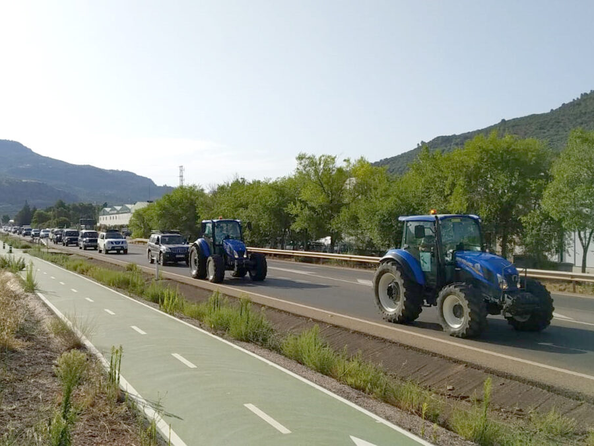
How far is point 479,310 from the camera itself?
10.5 metres

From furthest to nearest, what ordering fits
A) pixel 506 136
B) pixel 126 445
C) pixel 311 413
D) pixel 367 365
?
pixel 506 136 > pixel 367 365 > pixel 311 413 > pixel 126 445

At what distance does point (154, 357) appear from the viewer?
9175 mm

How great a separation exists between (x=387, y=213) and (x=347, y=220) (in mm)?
5578

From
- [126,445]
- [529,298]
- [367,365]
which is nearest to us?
[126,445]

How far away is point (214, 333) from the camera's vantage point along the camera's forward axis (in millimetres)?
11908

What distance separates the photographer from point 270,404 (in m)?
6.87

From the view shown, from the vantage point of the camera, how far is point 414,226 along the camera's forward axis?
1287 centimetres

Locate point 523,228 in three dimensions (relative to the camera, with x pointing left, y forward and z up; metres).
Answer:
(-12.67, 31.11, -0.30)

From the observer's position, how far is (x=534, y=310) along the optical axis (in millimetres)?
10861

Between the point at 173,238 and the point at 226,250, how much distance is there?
12659 millimetres

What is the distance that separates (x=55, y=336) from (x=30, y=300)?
20.8ft

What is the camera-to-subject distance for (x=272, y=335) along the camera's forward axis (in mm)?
11508

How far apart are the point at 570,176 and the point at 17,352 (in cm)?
2472

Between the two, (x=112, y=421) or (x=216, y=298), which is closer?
(x=112, y=421)

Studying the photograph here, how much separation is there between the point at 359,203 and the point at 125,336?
30.1 m

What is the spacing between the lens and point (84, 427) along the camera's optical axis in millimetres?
5796

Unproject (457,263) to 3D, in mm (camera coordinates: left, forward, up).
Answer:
(-3415, 11847, -860)

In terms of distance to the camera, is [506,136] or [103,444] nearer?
[103,444]

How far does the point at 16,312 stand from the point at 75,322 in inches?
51.4

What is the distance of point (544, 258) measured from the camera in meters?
30.4

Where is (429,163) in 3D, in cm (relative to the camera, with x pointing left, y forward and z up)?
(-821, 3446, 368)

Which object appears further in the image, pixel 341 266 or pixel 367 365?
pixel 341 266
